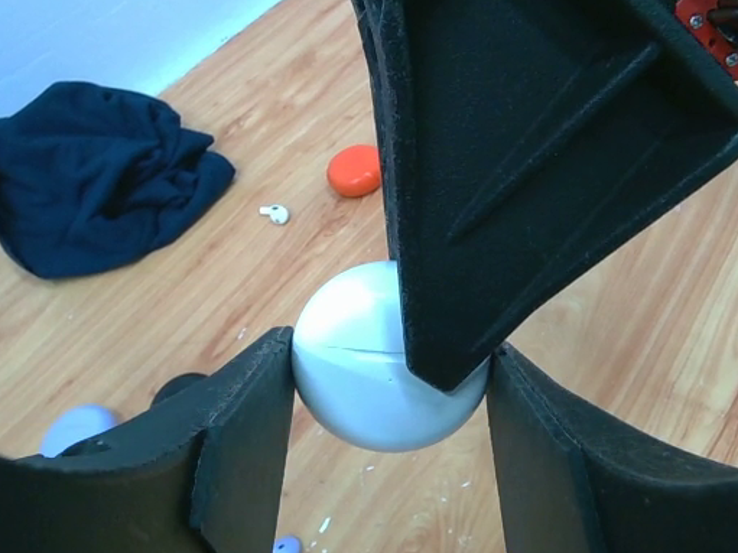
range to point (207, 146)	53.6 centimeters
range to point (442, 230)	10.7 centimeters
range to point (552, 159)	10.0 centimeters
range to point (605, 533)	6.2 centimeters
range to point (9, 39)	56.0 centimeters
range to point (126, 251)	47.3 centimeters
